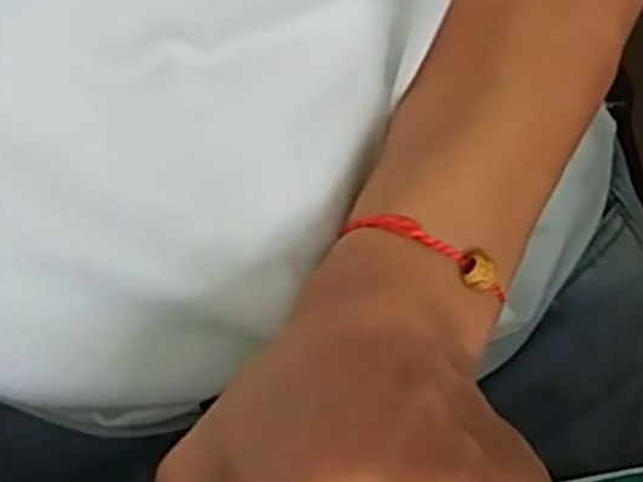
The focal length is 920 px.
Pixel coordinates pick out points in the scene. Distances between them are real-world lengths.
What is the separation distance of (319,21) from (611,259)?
165mm

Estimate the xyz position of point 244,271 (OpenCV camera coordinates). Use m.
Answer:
(-0.019, 0.008, 0.268)

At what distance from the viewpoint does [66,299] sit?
0.834ft

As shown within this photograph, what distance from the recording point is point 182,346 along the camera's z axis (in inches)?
10.53

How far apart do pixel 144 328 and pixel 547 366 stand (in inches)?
5.70

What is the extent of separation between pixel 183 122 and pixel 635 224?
0.21 meters

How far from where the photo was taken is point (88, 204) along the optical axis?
247 mm

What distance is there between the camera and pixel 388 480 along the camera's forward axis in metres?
0.20

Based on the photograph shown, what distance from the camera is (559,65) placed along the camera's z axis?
271 millimetres

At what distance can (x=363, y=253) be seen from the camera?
250 millimetres

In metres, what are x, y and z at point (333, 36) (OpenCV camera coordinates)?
(0.004, -0.058, 0.263)

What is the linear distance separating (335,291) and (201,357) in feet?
0.16

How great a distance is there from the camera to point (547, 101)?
27.0 cm

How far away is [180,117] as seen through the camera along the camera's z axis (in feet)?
0.82

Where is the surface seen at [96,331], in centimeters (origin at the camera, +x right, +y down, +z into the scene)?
(-5.5, 2.3, 25.9)

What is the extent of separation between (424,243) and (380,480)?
75mm

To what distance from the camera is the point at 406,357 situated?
0.756 feet
